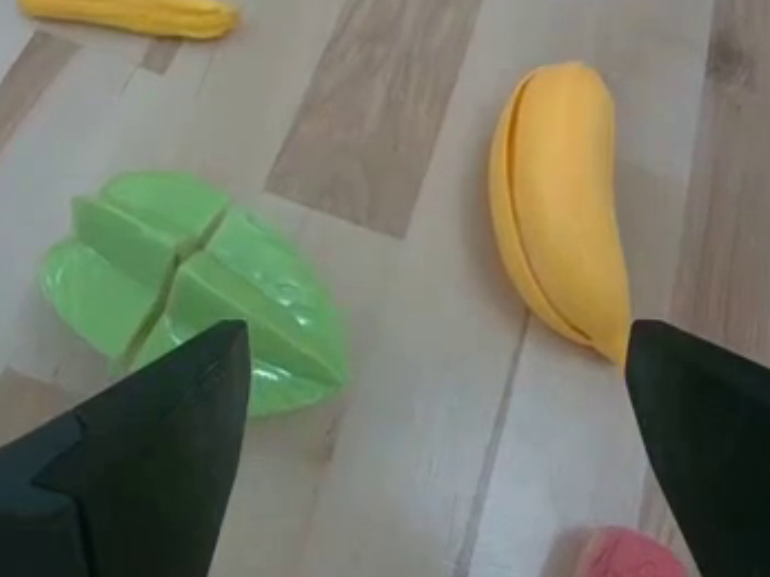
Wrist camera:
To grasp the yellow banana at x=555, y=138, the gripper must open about 3.4 centimeters.
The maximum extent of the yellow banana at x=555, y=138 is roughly 8.3 centimeters.
